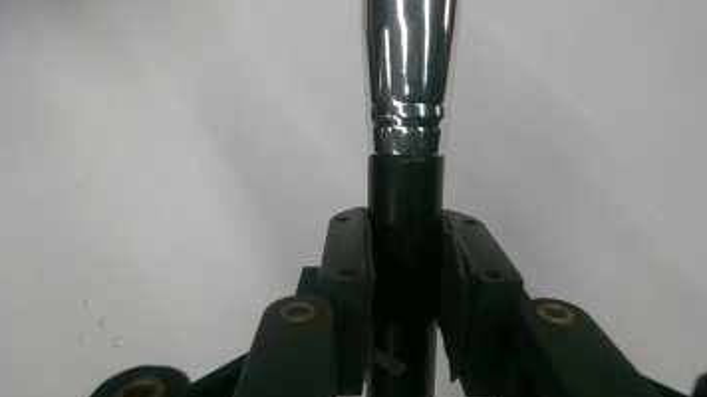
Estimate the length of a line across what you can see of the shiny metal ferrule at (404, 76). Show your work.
True size ≈ 1.3 cm
Opposite edges: (370, 76), (445, 76)
Apparent size = 445 - 370 = 75 px
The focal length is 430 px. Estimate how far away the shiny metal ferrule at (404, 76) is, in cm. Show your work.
Distance = focal length * true size / apparent size = 430 * 1.3 / 75 = 7.5 cm
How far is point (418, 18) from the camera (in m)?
0.072
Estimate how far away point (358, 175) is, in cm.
18.8
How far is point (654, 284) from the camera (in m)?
0.167
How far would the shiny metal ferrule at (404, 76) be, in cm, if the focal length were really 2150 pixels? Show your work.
Distance = focal length * true size / apparent size = 2150 * 1.3 / 75 = 37.3 cm
